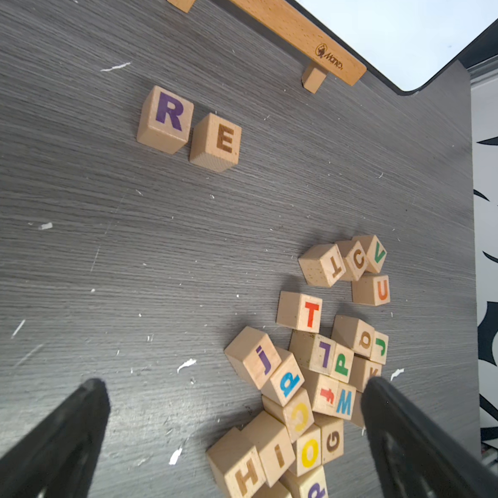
Operator: The gripper needs to line up with the wooden stand at (271, 8); what side-to-side move does that take? Give it in millimetres. Use signs: + is right.
Robot: +35
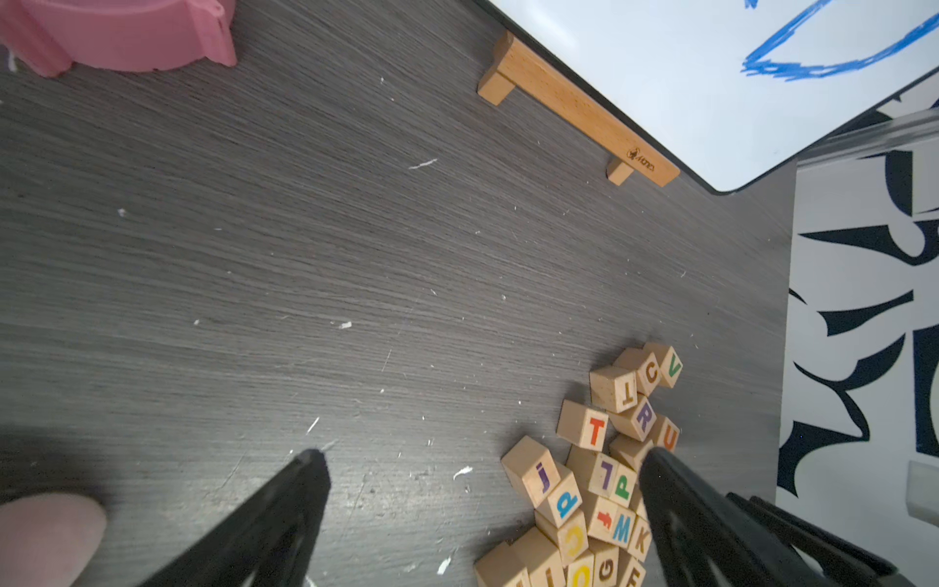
Operator: The gripper needs to line up with the wooden stand at (520, 68); what side-to-side move does that take? Give it in millimetres. Use signs: + is right.
Robot: +29
